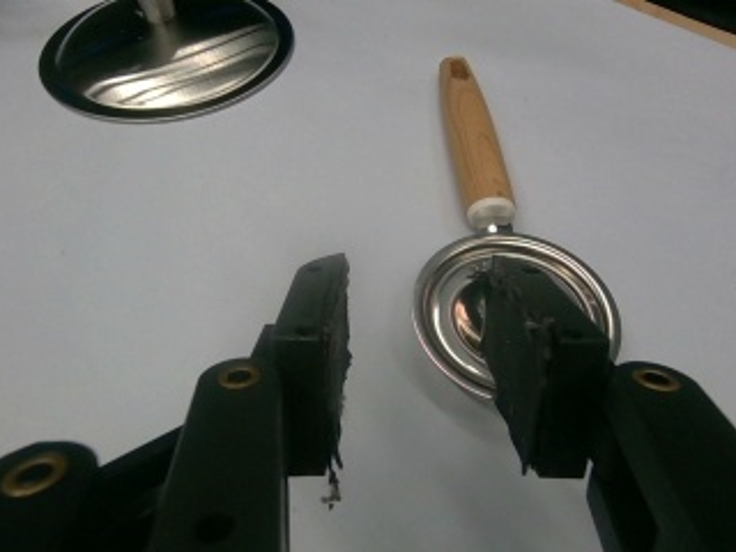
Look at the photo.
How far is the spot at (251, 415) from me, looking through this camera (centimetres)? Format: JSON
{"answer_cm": 6.4}
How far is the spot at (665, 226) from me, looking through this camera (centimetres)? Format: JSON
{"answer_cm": 22.1}
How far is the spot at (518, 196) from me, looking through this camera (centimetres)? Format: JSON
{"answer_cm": 23.0}
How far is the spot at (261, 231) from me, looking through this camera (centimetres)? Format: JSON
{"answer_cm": 21.7}
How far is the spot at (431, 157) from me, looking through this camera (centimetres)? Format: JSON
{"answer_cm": 24.5}
